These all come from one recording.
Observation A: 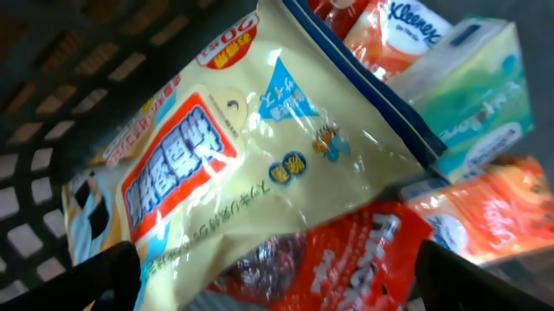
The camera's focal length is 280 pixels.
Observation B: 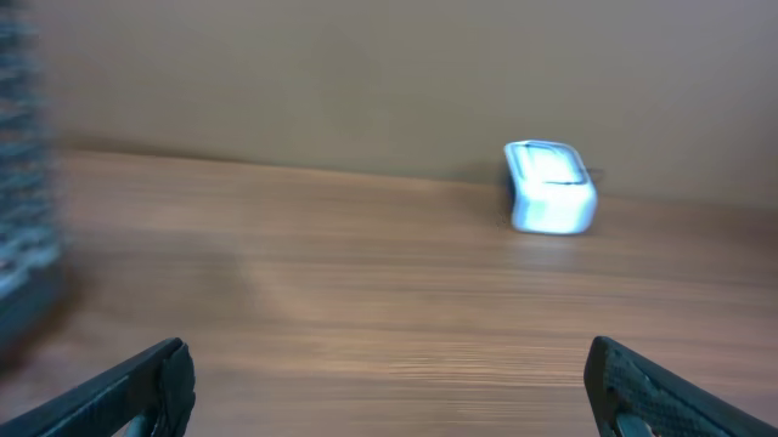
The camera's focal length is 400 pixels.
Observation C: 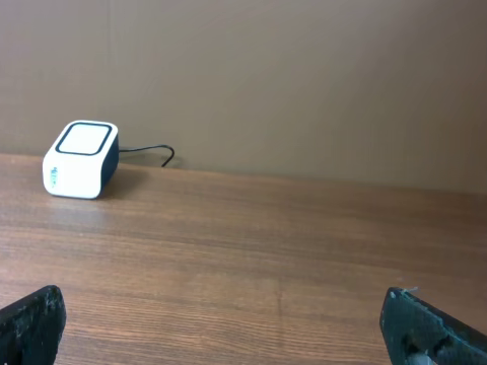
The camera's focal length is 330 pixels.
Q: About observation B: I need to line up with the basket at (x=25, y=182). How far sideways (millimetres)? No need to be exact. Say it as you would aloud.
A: left: two hundred forty-nine millimetres
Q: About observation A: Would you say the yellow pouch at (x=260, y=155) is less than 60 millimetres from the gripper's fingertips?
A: yes
